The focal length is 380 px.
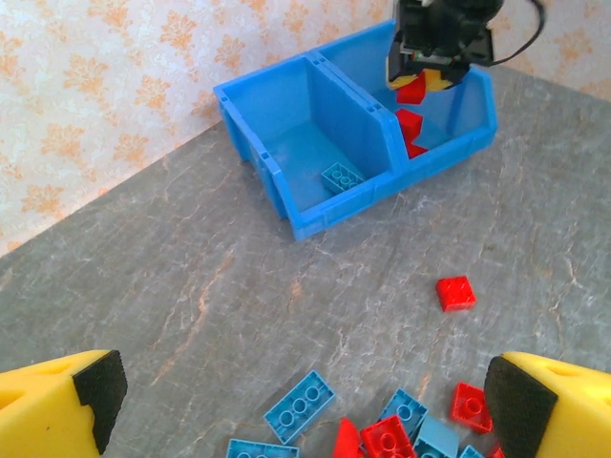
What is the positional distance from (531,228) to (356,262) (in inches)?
8.63

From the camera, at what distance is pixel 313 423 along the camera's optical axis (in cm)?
35.6

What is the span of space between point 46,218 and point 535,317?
656mm

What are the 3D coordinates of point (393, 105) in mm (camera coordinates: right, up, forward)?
(155, 208, 624)

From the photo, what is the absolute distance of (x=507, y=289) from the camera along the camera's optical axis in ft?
1.360

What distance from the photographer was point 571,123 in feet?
1.830

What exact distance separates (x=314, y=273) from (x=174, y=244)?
197 millimetres

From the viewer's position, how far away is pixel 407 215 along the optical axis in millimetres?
491

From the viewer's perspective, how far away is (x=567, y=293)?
1.324 ft

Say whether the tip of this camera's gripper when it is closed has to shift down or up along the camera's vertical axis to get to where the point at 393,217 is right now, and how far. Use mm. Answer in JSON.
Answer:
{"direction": "up", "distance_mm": 51}

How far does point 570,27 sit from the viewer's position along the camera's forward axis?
0.608 m

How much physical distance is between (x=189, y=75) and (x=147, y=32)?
87mm

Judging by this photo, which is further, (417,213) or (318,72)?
(318,72)

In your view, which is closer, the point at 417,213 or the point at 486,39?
the point at 486,39

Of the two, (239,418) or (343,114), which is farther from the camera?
(343,114)

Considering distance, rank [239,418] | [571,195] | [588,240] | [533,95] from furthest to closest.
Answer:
[533,95]
[571,195]
[588,240]
[239,418]

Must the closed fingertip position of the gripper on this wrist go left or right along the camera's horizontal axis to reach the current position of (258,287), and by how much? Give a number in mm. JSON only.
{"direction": "left", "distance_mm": 52}

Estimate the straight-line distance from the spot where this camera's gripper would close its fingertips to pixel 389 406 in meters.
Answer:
0.291

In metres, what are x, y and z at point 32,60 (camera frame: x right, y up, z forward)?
(-0.320, 0.202, 0.445)

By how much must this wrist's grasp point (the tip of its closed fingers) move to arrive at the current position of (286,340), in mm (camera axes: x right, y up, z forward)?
(-16, -86, 316)

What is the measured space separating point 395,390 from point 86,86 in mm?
533

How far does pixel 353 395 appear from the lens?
0.368 metres

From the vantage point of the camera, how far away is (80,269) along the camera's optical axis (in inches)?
19.68

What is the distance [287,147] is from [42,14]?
342mm

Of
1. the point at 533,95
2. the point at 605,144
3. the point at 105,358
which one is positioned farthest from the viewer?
the point at 533,95

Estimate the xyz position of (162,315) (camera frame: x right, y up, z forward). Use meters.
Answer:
(-0.164, -0.102, 0.445)

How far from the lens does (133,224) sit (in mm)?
537
